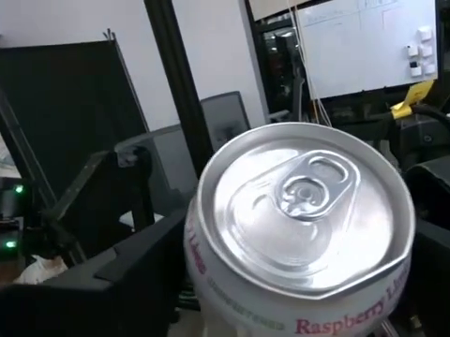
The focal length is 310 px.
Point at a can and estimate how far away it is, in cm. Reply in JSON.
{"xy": [299, 235], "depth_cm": 7.6}
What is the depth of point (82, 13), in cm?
220.1
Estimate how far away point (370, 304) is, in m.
0.072
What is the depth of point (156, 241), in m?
0.077
